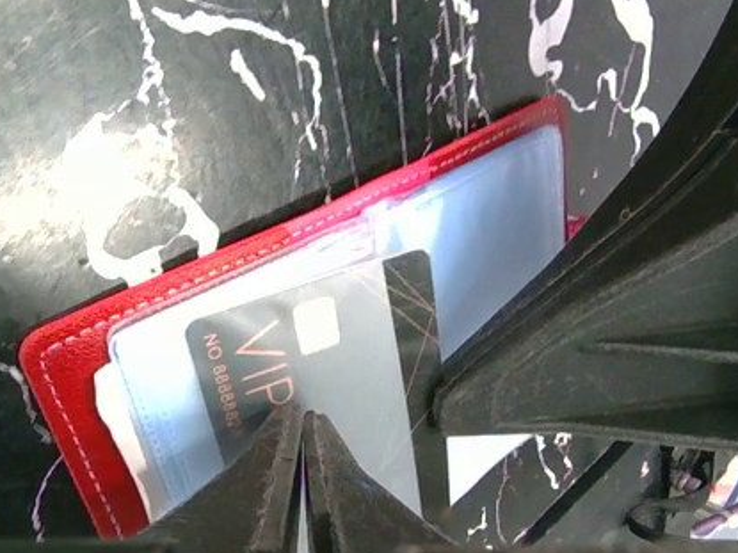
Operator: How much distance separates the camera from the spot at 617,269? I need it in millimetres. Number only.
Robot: 145
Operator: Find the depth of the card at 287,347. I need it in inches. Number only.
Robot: 5.9
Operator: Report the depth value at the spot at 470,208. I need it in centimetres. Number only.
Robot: 18.4
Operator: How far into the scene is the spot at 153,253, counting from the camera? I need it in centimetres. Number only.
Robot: 13.2
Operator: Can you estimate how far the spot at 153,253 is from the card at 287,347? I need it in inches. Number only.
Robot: 1.4
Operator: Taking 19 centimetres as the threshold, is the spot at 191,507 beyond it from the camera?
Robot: No.
